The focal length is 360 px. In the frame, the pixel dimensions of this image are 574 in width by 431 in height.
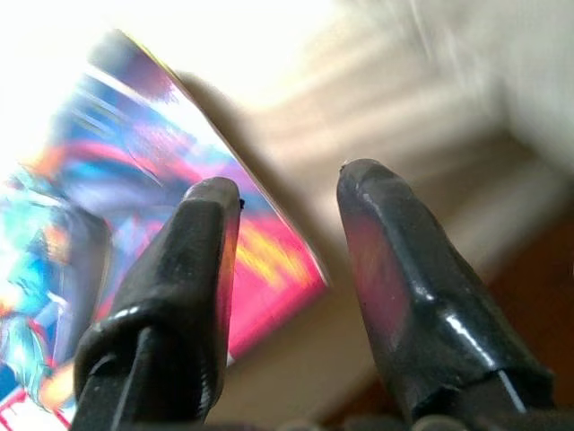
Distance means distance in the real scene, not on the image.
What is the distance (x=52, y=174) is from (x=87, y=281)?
0.061 metres

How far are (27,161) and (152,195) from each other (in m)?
0.081

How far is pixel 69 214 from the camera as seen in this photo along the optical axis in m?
0.189

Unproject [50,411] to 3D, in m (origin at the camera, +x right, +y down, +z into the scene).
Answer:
(-0.111, 0.096, 0.176)

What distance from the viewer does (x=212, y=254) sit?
6.3 centimetres

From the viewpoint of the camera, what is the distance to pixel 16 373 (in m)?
0.184

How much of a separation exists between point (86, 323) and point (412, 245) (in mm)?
174

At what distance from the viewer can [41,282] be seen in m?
0.188

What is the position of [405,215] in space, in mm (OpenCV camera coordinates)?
(23, 1, 67)

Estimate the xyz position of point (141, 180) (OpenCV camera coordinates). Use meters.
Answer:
(-0.069, -0.015, 0.177)

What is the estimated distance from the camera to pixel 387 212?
0.224 ft

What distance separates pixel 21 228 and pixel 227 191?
0.553 ft

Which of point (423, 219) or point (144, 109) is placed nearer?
point (423, 219)

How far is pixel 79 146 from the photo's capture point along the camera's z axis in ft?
0.616

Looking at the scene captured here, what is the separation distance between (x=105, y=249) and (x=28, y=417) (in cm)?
8.9

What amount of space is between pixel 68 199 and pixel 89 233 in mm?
22

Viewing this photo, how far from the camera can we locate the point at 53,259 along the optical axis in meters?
0.189

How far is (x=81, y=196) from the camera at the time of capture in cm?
18.8

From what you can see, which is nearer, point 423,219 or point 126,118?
point 423,219

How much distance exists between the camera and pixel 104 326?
0.200ft
